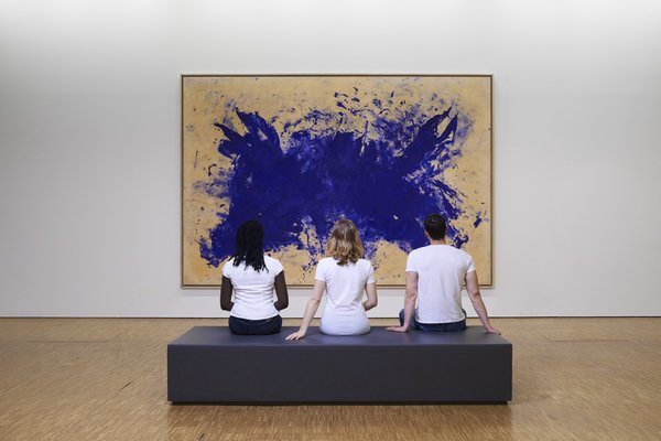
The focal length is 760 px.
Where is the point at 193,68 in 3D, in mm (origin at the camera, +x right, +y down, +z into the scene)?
(-2078, -2296, 11523)

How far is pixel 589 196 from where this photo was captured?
11.5 metres

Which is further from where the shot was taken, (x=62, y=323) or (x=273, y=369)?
(x=62, y=323)

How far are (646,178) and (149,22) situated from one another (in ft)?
25.8

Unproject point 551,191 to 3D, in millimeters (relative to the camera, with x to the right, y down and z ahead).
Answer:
(3327, -440, 11453)

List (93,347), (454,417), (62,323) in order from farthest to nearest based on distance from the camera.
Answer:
(62,323) > (93,347) > (454,417)

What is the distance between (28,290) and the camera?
11.5m

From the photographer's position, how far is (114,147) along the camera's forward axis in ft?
37.7

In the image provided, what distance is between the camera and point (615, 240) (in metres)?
11.4

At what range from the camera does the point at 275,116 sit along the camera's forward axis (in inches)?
449

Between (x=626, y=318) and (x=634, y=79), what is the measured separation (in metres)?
3.59

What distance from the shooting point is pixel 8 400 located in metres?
6.11

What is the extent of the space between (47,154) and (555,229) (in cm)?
775

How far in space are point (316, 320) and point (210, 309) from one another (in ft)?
5.36

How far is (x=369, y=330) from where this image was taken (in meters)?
6.40

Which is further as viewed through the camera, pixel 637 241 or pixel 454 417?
pixel 637 241

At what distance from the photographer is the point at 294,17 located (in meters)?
11.5

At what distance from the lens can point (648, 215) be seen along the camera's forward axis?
11453 mm

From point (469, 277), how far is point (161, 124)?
21.6ft

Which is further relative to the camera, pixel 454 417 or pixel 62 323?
pixel 62 323

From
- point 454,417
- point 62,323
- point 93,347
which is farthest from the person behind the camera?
point 62,323

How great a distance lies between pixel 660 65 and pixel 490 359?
760cm

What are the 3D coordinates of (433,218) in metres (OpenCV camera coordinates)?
(0.87, -0.01, 6.42)
